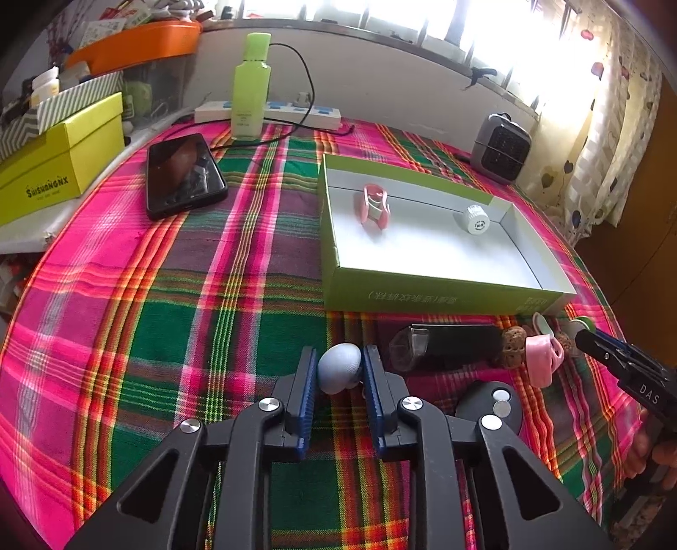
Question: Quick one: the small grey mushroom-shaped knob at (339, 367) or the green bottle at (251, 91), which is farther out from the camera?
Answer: The green bottle.

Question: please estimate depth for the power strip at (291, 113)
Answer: About 13.8 inches.

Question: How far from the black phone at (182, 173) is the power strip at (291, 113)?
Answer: About 9.4 inches.

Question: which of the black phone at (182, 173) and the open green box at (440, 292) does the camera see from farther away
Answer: The black phone.

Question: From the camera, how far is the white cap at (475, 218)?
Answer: About 9.1 inches.

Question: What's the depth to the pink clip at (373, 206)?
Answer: About 8.5 inches.

